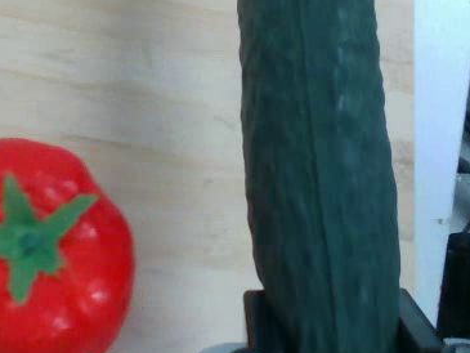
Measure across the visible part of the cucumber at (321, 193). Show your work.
Actual span ≈ 3.4 cm
Edge pixels: (248, 202), (395, 185)
Span in pixels = √((395 - 248)² + (202 - 185)²) = 148 px
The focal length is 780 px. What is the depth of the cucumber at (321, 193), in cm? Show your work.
Depth = focal length × actual span / span in pixels = 780 × 3.4 / 148 = 17.9 cm
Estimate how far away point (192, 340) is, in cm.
30.0
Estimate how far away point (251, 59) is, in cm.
18.7
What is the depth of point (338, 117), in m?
0.174
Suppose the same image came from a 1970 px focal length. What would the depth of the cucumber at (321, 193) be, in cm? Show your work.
Depth = focal length × actual span / span in pixels = 1970 × 3.4 / 148 = 45.3 cm
